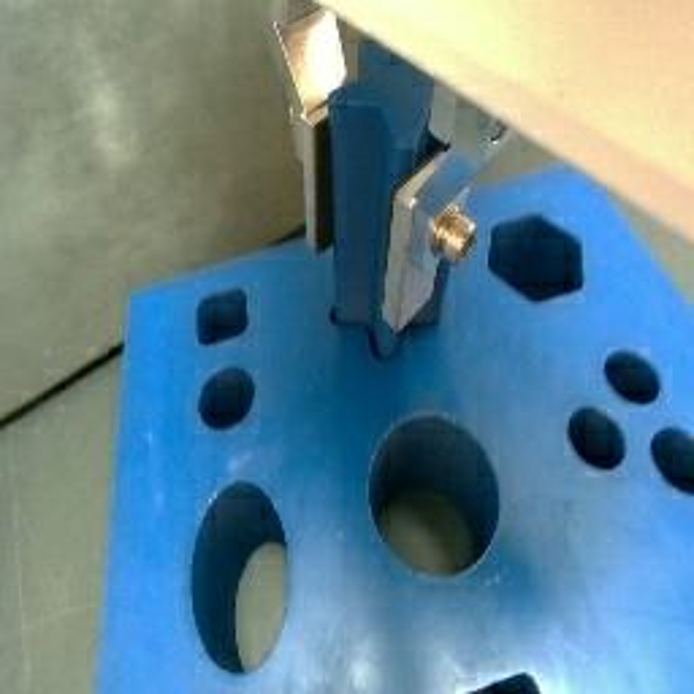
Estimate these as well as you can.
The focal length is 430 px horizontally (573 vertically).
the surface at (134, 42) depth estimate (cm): 23.9
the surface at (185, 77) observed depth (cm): 25.0
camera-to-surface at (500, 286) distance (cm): 18.0
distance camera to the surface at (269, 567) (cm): 18.1
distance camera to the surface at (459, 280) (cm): 18.4
